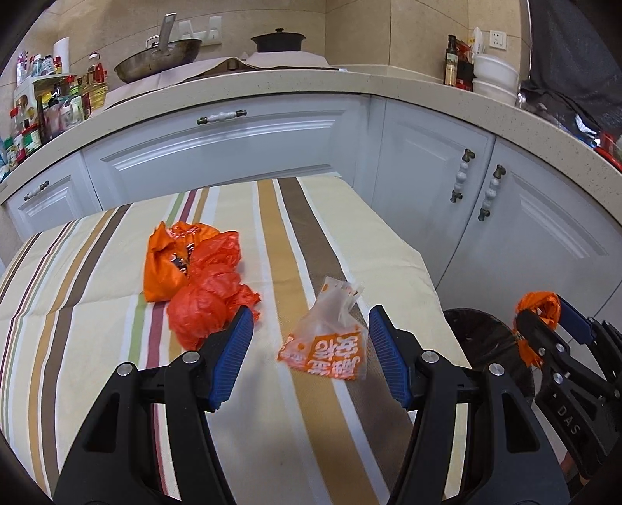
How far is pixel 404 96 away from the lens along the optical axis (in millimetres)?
449

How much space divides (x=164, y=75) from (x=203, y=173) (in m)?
0.328

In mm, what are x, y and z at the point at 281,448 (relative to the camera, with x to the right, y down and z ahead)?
(-17, 112, 101)

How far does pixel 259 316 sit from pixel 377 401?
0.103 metres

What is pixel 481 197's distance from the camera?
37.0cm

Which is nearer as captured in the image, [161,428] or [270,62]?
[161,428]

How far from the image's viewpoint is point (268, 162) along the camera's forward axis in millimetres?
595

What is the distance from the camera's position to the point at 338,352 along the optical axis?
14.4cm

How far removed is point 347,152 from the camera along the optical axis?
0.674 metres

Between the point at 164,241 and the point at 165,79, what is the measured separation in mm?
558

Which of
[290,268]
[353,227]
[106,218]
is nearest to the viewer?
[290,268]

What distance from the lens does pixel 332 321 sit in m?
0.142

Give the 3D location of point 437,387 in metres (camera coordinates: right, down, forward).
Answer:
(0.040, 0.044, 0.060)

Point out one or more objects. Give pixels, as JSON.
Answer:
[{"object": "striped bench", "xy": [96, 330]}, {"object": "clear snack bag", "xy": [326, 341]}]

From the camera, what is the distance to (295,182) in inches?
13.75

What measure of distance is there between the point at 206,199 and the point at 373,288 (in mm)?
256

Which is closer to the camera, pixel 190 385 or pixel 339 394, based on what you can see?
pixel 190 385

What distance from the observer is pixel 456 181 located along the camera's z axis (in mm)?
394
